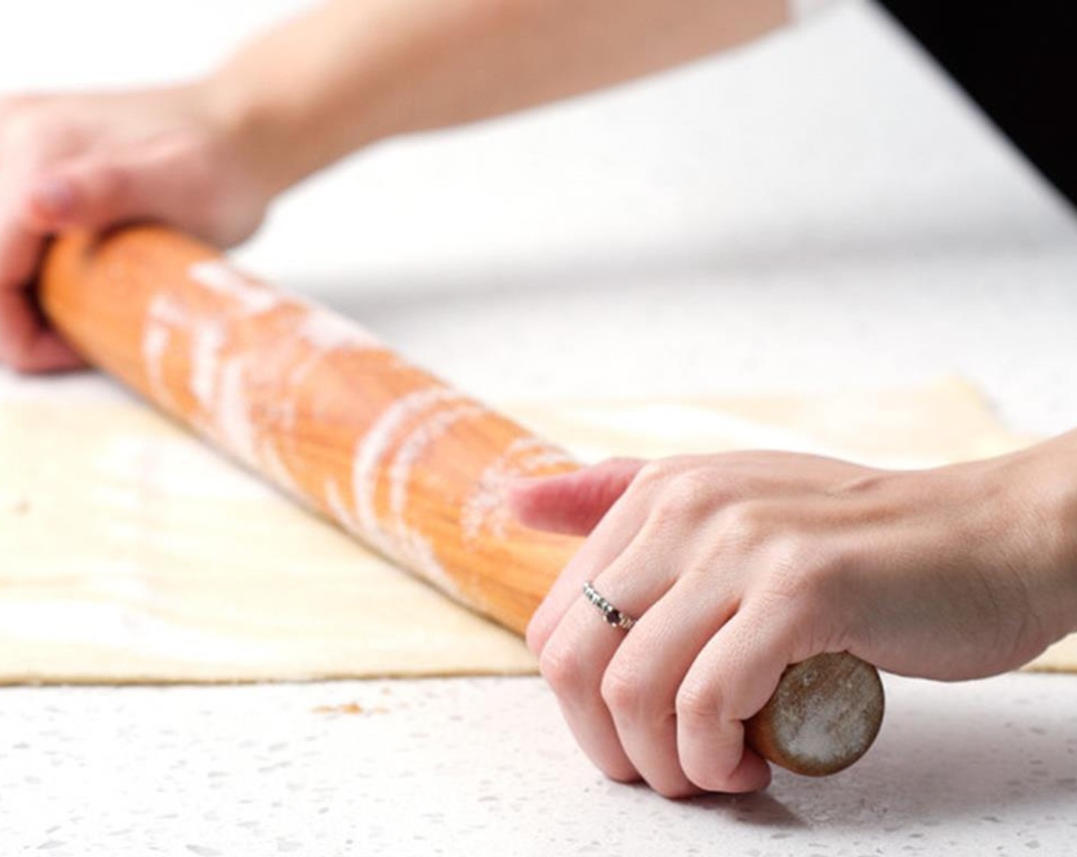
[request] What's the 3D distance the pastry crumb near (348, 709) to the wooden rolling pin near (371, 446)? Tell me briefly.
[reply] Straight-line distance, the pastry crumb near (348, 709) to the wooden rolling pin near (371, 446): 13 cm.
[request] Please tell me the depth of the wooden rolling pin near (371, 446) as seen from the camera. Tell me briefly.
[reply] The distance between the lens and the wooden rolling pin near (371, 446) is 102 cm.
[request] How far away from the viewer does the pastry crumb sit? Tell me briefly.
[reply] The pastry crumb lies at roughly 91 cm from the camera.
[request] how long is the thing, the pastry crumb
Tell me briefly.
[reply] The object referred to as the pastry crumb is roughly 2 cm long.
